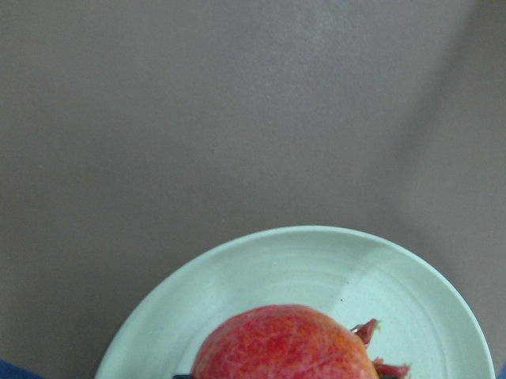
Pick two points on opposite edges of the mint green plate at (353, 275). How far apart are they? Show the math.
Actual size ≈ 18.1 cm
Edges: (141, 302), (464, 302)
Size in the image = 464 - 141 = 323 px
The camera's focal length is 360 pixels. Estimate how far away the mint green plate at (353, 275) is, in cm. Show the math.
Distance from the camera = focal length · actual size / size in the image = 360 · 18.1 / 323 = 20.2 cm
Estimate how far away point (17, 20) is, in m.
0.20
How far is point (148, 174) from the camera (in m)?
0.21
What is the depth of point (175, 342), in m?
0.20
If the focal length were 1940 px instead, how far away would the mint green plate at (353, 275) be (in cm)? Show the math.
Distance from the camera = focal length · actual size / size in the image = 1940 · 18.1 / 323 = 108.7 cm
